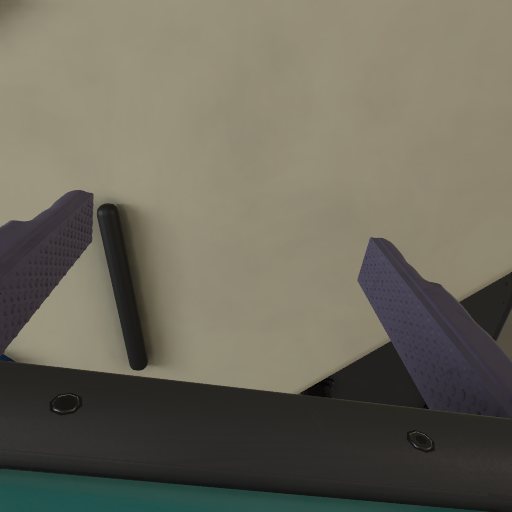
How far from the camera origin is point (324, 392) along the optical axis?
102.0cm

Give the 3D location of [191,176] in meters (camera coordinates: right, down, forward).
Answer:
(-0.054, -0.067, 0.370)

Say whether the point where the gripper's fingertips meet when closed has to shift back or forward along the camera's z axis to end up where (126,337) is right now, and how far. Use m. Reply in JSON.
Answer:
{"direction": "forward", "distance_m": 0.202}

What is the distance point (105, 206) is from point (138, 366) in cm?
16.0

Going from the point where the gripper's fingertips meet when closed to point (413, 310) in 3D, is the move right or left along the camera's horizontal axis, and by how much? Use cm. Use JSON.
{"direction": "right", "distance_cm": 6.7}

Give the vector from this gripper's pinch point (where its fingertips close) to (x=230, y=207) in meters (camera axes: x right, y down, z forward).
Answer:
(-0.011, -0.034, 0.175)

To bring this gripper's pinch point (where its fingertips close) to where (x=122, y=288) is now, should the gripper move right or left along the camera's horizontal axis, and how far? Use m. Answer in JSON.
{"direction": "left", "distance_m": 0.108}

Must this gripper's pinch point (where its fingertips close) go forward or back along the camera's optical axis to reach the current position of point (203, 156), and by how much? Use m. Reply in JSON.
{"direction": "forward", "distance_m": 0.156}

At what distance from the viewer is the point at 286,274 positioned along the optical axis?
0.411 metres

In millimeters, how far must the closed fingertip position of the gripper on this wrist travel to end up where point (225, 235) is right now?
186

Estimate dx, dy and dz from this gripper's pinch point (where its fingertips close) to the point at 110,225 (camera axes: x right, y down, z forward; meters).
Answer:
(-0.110, -0.017, 0.157)

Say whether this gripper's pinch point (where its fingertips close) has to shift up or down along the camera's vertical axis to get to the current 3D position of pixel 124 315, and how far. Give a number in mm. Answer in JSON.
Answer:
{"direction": "down", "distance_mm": 62}

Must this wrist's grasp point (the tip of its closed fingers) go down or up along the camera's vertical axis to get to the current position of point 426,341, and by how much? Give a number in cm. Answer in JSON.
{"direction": "down", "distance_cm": 3.6}

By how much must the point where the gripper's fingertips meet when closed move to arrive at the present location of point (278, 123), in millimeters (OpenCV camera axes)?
(29, -100, 148)

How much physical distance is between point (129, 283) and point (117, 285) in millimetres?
10

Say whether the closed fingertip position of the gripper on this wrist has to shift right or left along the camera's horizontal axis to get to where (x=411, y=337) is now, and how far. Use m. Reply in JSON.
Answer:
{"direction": "right", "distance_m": 0.066}

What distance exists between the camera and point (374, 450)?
2.79 inches

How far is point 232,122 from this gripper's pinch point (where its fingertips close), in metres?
0.177

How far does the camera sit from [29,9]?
316mm
